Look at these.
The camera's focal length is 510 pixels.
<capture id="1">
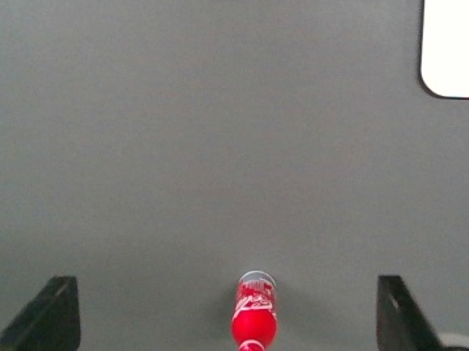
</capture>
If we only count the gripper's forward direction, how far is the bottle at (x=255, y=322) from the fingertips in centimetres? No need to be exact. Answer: About 38 cm
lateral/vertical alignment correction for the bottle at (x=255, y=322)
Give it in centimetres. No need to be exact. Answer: Right 1 cm, down 23 cm
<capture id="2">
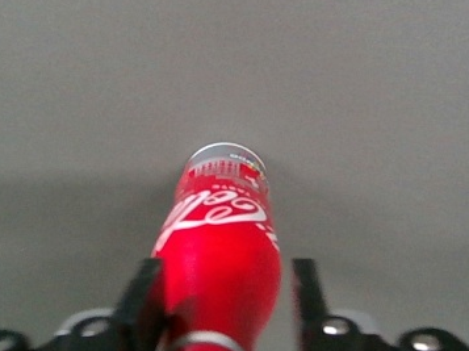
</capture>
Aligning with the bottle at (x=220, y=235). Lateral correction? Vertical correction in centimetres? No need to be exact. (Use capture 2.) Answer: Left 0 cm, up 1 cm
